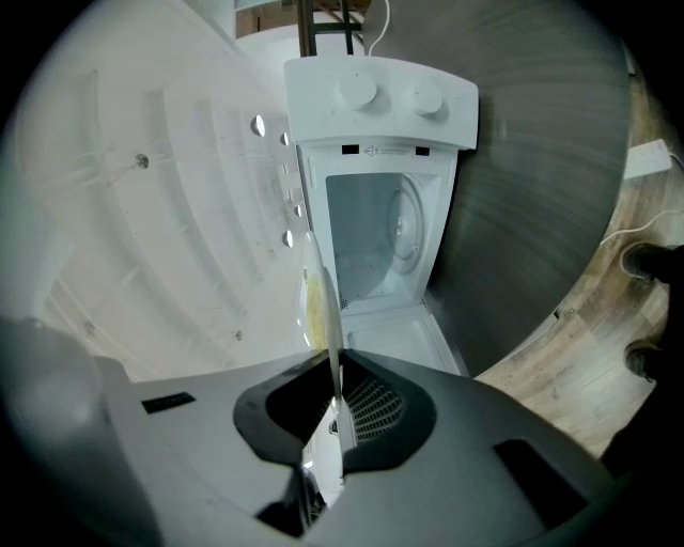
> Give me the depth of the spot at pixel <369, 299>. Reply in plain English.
It's 40.2 centimetres away.
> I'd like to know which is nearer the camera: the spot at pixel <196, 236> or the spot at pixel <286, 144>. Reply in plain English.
The spot at pixel <196, 236> sits closer.
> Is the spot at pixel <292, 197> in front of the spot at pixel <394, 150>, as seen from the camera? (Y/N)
N
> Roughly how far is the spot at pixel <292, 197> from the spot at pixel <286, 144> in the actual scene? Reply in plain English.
Around 209.6 centimetres, point to point.
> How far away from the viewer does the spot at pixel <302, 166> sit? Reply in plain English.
Close to 17.8 centimetres.
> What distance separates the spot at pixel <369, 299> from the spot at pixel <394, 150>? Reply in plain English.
I get 32.2 centimetres.
